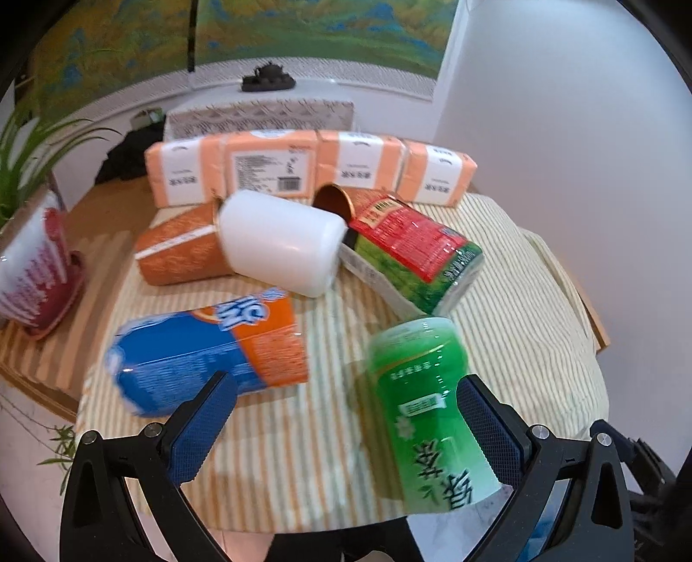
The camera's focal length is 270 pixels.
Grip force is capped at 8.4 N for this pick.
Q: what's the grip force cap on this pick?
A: 8.4 N
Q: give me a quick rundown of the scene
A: A table with a striped cloth holds several cylindrical containers lying on their sides, with a row of packages along the back edge. There's a plant off to one side and a wall behind. The gripper's two fingers show at the bottom of the view.
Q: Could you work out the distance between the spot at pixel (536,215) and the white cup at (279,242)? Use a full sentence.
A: Measured point to point, the spot at pixel (536,215) and the white cup at (279,242) are 44.0 inches apart.
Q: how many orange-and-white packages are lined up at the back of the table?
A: Four
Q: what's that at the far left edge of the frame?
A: It's a potted plant with long green leaves.
